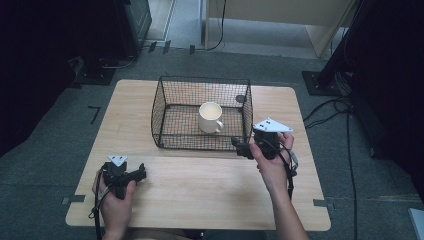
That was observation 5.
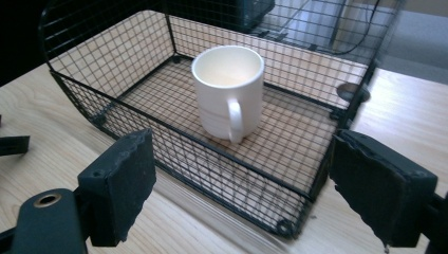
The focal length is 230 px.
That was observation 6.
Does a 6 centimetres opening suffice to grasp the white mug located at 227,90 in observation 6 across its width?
No.
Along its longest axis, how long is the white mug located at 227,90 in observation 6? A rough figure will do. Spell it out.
Twelve centimetres.
